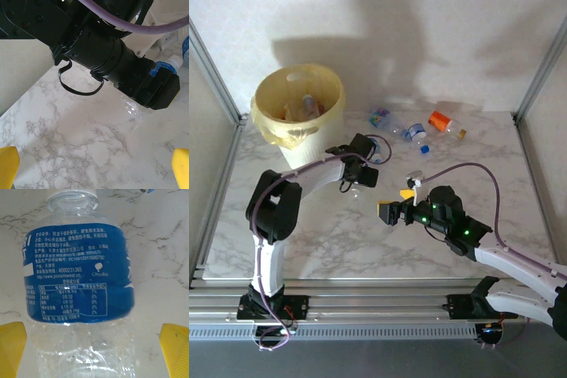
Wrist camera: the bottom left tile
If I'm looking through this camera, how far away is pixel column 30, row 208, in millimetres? ~126 millimetres
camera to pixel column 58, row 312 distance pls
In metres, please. ~0.072 metres
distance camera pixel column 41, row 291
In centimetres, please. ~7.2 centimetres
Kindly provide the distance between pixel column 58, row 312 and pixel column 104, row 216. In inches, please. ~3.6 inches
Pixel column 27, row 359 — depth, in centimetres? ~13.7 centimetres
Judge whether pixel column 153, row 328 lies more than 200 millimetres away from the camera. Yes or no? no
